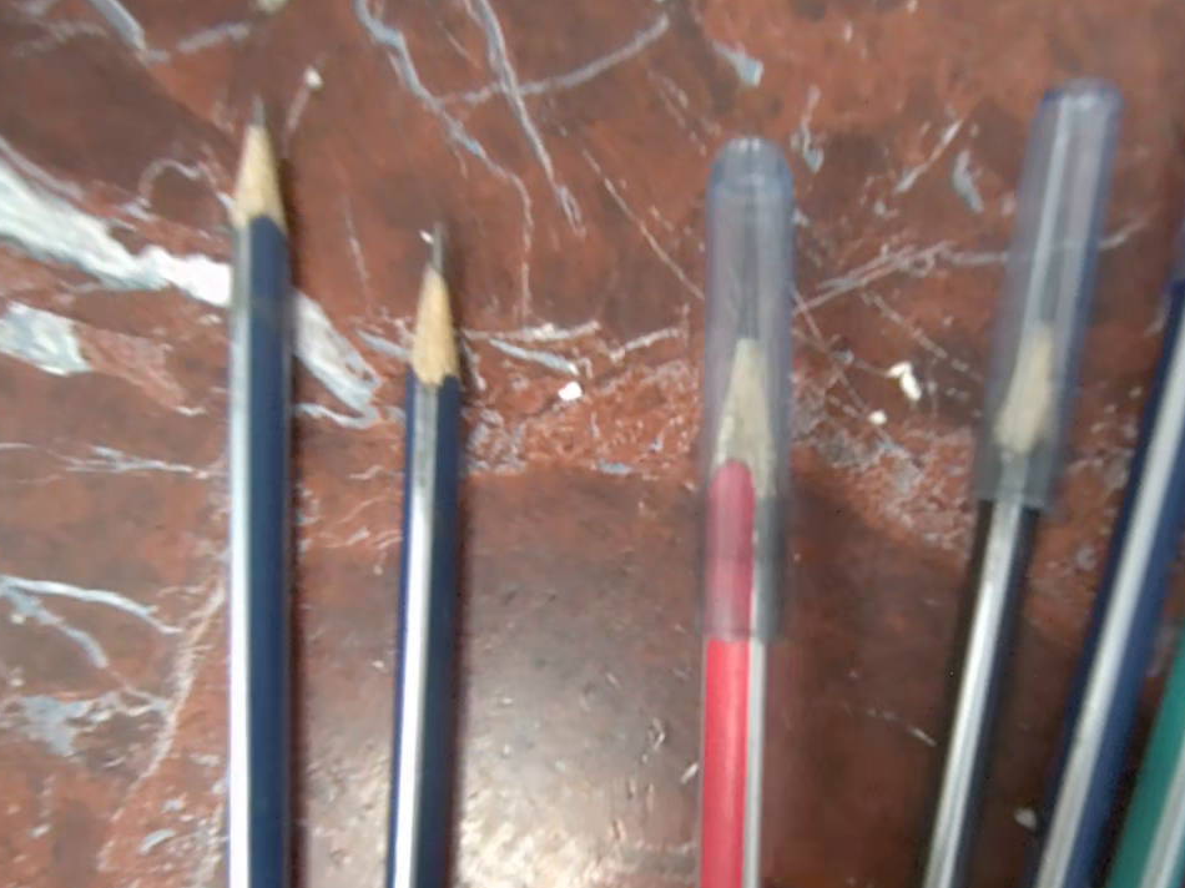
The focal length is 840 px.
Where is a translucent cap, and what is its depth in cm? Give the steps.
Position in the image: (1064, 181)
Endpoints: (1011, 500), (1084, 80)
Size in the image = √((1084 - 1011)² + (500 - 80)²) = 426 px
Physical size ≈ 4.6 cm
Distance from the camera = focal length · physical size / size in the image = 840 · 4.6 / 426 = 9.1 cm
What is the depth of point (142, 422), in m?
0.120
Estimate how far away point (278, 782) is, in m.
0.114
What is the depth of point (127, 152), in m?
0.120
